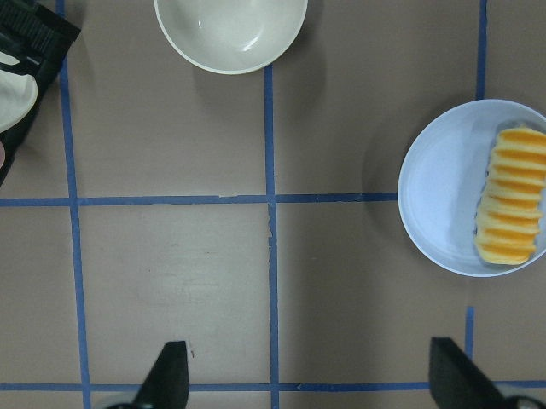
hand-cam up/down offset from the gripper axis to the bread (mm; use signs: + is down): -18
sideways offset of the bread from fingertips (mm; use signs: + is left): -246
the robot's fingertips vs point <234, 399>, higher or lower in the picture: higher
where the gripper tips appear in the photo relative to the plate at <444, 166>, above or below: below
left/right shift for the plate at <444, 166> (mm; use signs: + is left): -187
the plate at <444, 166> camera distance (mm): 465
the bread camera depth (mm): 437
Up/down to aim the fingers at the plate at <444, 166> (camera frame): up
